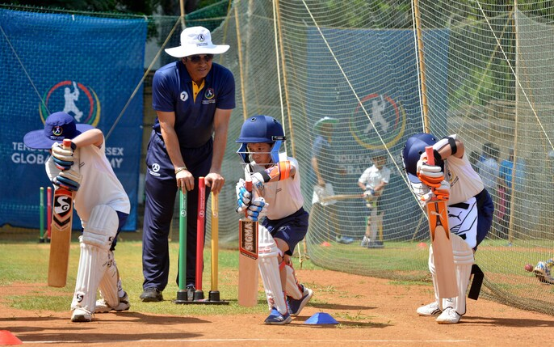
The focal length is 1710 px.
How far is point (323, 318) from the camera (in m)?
11.48
